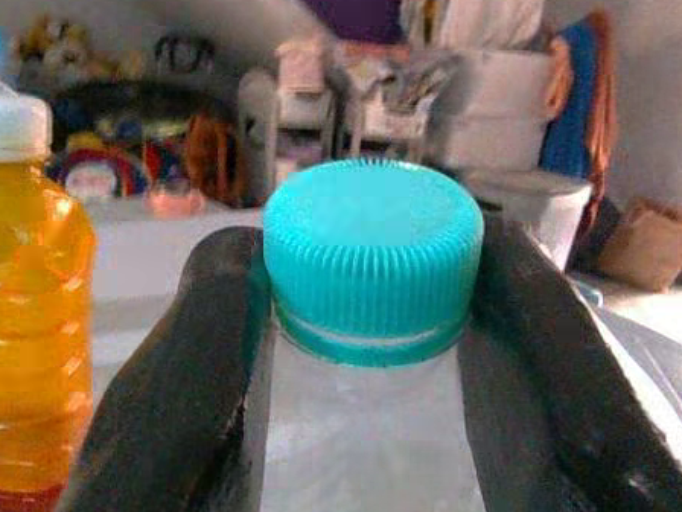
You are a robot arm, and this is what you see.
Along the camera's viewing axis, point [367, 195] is 9 centimetres out.
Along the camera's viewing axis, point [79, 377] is 21 centimetres out.
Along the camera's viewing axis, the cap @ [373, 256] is 7 centimetres out.
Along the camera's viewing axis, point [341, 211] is 8 centimetres out.
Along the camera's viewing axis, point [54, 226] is 19 centimetres out.
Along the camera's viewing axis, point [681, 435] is 6 centimetres out.
